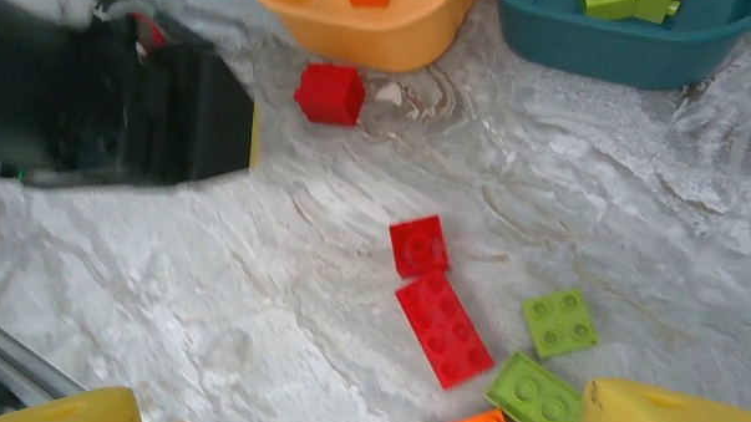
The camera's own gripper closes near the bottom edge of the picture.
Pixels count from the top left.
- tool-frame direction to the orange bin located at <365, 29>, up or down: up
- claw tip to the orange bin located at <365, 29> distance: 10.7 inches
